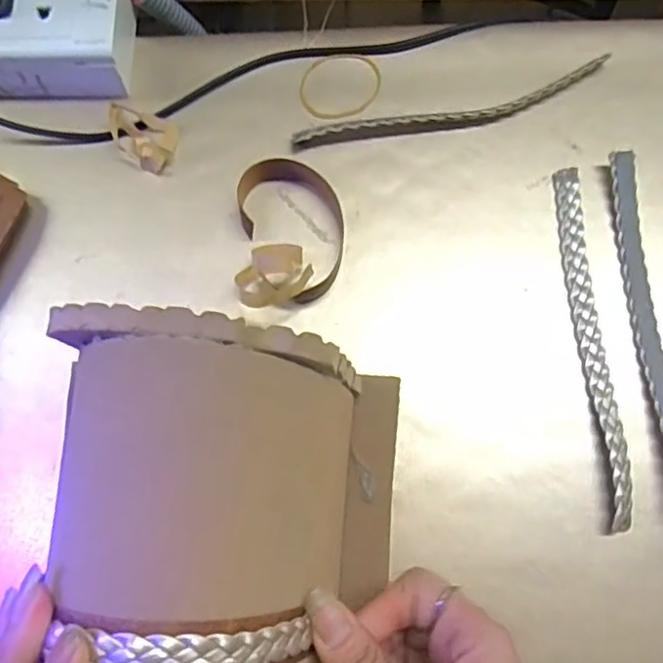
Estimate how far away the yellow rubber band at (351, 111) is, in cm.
37.1
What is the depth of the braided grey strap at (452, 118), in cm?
36.2
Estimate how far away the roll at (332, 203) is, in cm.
33.5
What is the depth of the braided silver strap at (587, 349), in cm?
32.8
